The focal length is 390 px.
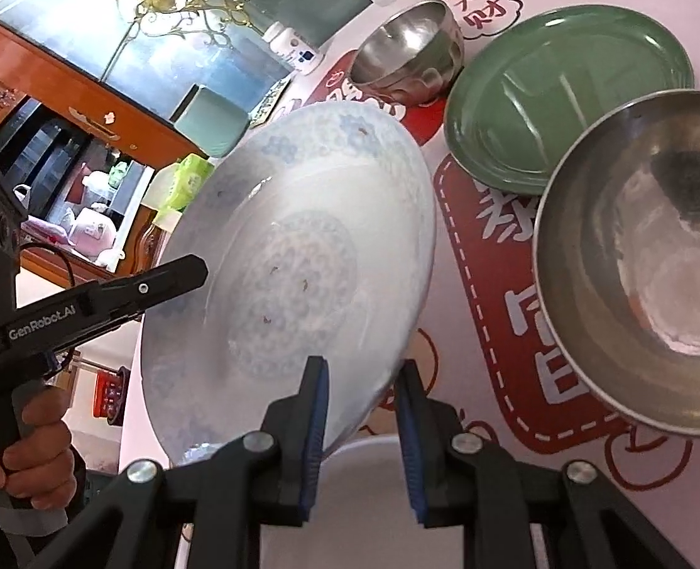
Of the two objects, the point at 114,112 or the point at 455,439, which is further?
the point at 114,112

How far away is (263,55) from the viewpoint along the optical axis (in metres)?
0.648

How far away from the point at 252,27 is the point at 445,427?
759 mm

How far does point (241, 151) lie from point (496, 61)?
0.199 meters

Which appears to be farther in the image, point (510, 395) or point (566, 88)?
point (566, 88)

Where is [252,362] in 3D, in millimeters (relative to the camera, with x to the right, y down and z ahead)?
(-46, 37, 177)

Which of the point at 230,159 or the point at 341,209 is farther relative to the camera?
the point at 230,159

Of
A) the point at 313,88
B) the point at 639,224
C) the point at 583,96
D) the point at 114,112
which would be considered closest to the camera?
the point at 639,224

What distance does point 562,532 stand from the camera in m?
0.058

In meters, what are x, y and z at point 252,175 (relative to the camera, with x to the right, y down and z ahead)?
(-0.056, -0.062, 0.209)

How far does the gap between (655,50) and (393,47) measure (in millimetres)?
233

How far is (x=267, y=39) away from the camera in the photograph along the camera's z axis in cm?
51.9

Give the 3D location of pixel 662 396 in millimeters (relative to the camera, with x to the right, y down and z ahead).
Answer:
(88, 33, 79)

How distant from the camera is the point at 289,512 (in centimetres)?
6.8

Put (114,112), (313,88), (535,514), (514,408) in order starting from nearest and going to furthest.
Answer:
(535,514) < (514,408) < (313,88) < (114,112)

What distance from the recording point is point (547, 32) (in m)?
0.213

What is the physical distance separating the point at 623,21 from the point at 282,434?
0.298 meters

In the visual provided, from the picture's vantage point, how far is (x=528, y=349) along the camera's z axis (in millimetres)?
172

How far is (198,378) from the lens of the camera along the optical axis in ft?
0.615

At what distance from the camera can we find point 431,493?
2.72 inches

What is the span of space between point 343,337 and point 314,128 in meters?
0.104

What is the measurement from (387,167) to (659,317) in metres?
0.123

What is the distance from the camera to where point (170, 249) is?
0.710 feet
